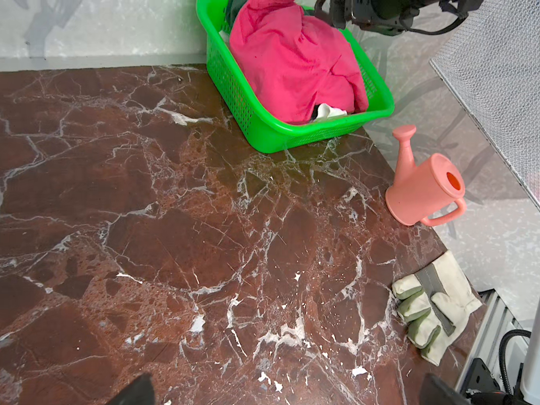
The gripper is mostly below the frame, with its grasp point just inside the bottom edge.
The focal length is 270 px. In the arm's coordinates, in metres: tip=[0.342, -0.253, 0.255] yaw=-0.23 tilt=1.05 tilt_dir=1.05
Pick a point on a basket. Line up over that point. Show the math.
Basket: at (270, 136)
Going straight down, the gripper lands at: (181, 398)
Gap right in the image ≈ 0.066 m
Gap up in the image ≈ 0.338 m
Image right, in the arm's axes = (cos(yaw), sin(yaw)) = (cos(-0.23), sin(-0.23)) = (0.974, -0.228)
Image up, in the arm's axes = (-sin(yaw), cos(yaw)) = (0.228, 0.974)
Move = gap right × image right + gap up × image up = 0.066 × (0.974, -0.228) + 0.338 × (0.228, 0.974) = (0.141, 0.314) m
New position = tip + move = (0.342, -0.253) + (0.141, 0.314) = (0.483, 0.061) m
Length of the move = √(0.141² + 0.314²) = 0.344 m
Lined up before the move (within 0.02 m)? 0.344 ≥ 0.02, so no
